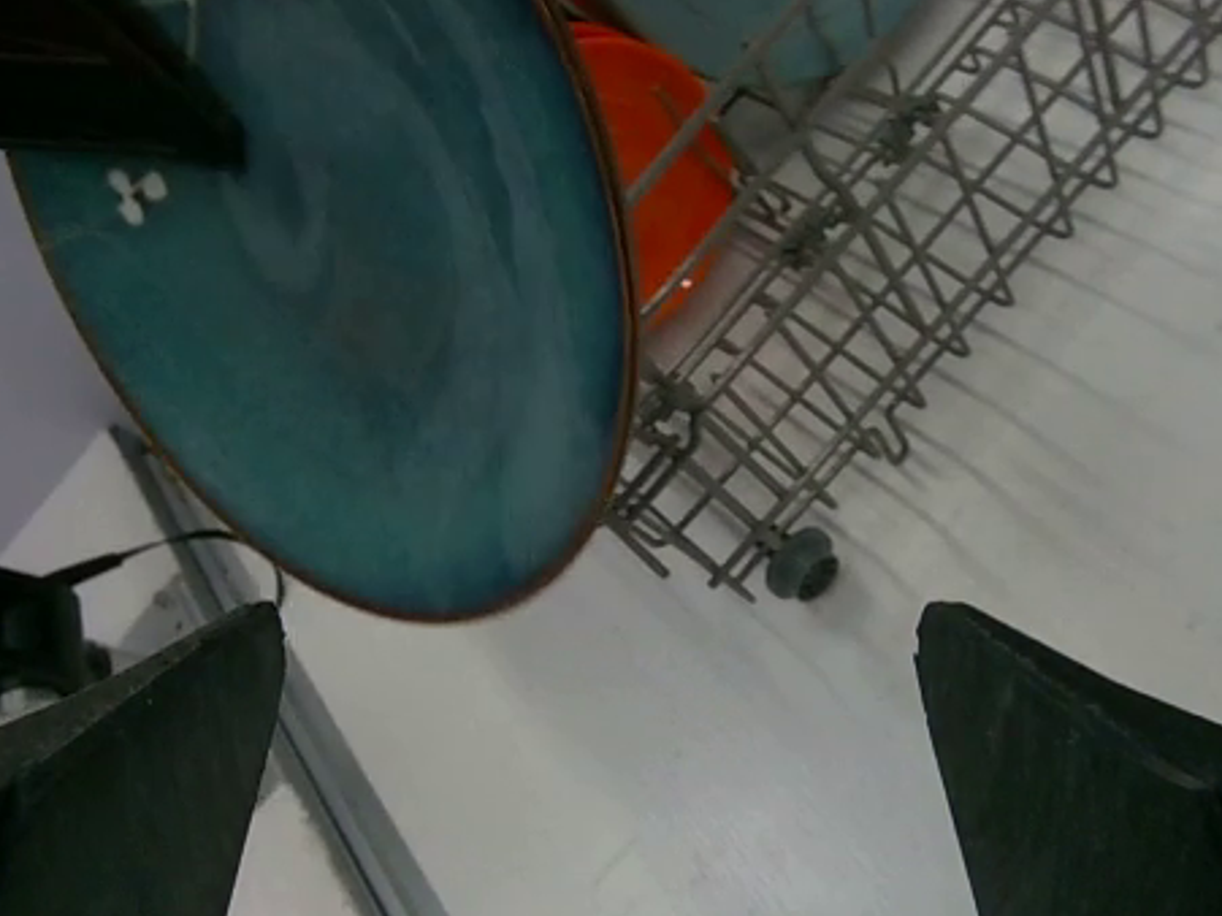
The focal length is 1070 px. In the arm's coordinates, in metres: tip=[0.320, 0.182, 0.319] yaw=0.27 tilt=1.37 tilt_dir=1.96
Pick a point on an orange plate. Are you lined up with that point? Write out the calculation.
Orange plate: pixel (646, 90)
Going straight down, the gripper lands at: (1050, 879)
Offset right in the image: about -0.093 m
Offset up in the image: about 0.350 m
Image right, in the arm's axes = (cos(yaw), sin(yaw)) = (cos(0.27), sin(0.27)) = (0.964, 0.267)
Image up, in the arm's axes = (-sin(yaw), cos(yaw)) = (-0.267, 0.964)
Move = offset right * image right + offset up * image up = -0.093 * (0.964, 0.267) + 0.350 * (-0.267, 0.964) = (-0.183, 0.313) m
New position = tip + move = (0.320, 0.182) + (-0.183, 0.313) = (0.137, 0.495) m
Distance to move = sqrt((-0.183)^2 + 0.313^2) = 0.363 m
Lined up (within 0.02 m)? 0.363 >= 0.02, so no
